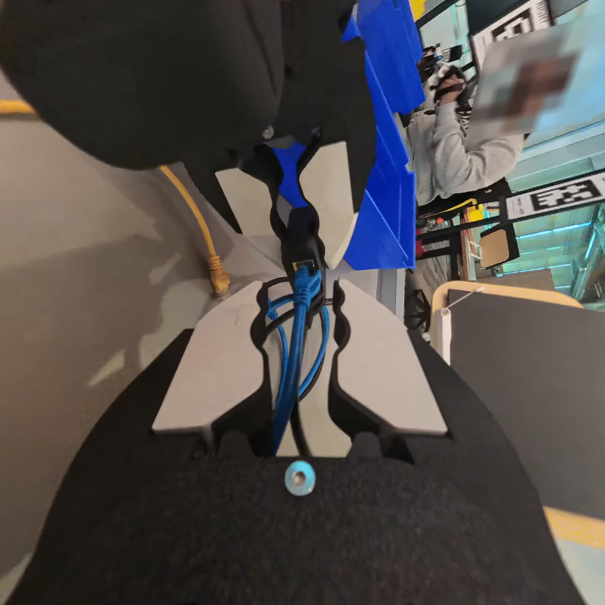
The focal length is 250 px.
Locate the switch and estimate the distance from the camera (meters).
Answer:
(301, 235), 0.158 meters

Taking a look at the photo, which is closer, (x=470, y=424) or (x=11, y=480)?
(x=470, y=424)

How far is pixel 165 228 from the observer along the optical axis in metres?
0.207

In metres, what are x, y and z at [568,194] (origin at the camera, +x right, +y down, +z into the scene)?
(0.877, -0.356, 0.836)

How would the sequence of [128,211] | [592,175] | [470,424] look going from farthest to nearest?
[592,175] → [128,211] → [470,424]

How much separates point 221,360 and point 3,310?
144 mm

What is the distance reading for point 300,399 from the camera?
299 millimetres

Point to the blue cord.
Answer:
[294,353]

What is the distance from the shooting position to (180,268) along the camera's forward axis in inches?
8.36

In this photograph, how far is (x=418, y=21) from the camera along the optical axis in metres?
2.731

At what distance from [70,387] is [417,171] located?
1.391 meters

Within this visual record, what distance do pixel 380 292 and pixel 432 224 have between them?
118.3 cm

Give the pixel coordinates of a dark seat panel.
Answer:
[523,376]

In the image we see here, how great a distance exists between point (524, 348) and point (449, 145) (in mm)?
1013

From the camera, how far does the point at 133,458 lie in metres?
0.056

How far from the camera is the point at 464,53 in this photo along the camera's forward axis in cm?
262.7

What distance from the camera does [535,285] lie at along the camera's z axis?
185.92 inches

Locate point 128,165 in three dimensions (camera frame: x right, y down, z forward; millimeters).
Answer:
(-36, -29, 53)

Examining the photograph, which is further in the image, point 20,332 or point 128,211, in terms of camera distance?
point 128,211

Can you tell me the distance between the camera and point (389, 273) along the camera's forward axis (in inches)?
24.52
